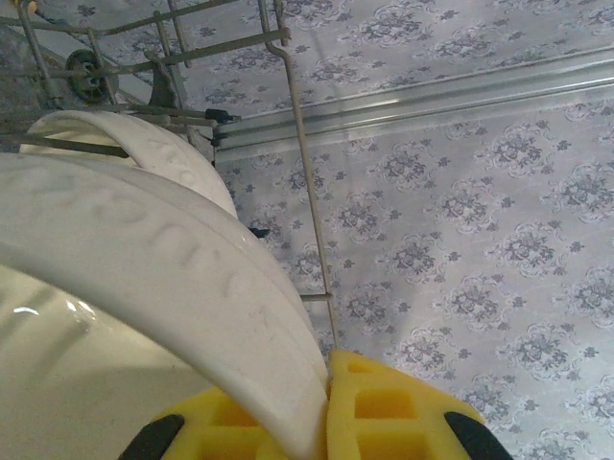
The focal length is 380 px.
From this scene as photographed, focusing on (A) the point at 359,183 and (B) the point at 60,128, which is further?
(A) the point at 359,183

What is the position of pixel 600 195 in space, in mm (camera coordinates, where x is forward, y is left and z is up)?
(410, -323, 38)

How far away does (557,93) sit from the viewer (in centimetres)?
41.8

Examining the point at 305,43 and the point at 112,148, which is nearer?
the point at 112,148

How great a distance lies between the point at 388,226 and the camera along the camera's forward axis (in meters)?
0.474

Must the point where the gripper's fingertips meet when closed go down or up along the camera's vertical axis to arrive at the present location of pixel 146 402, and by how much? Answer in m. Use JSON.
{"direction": "down", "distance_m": 0.020}

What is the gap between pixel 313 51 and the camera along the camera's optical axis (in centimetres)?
35.2

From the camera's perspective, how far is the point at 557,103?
1.388ft

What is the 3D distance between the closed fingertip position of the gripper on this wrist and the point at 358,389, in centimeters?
2.4

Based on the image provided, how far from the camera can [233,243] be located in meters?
0.067

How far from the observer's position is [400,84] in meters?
0.436

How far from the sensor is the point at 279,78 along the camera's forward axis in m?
0.399

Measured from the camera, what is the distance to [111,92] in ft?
0.813

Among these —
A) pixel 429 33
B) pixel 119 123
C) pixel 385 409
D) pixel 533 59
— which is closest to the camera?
pixel 385 409

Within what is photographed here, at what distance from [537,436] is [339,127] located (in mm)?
428

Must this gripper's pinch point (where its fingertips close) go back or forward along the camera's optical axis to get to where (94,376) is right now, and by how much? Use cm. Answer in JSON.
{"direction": "forward", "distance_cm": 2.3}

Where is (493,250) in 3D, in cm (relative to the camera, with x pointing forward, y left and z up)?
(43.8, -21.8, -2.4)

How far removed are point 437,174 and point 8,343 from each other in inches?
17.43

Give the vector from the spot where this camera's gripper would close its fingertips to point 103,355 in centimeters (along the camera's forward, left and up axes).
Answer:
(2.4, 6.6, -0.4)

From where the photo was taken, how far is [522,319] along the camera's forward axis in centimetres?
42.6

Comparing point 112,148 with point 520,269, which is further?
point 520,269

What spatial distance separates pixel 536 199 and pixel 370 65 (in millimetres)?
243

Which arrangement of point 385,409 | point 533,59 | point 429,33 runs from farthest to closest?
point 533,59 > point 429,33 > point 385,409

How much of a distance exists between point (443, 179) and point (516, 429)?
11.82 inches

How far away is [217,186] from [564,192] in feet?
1.371

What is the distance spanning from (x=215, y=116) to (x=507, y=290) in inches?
14.82

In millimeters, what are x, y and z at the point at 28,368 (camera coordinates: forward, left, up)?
(106, 80, -39)
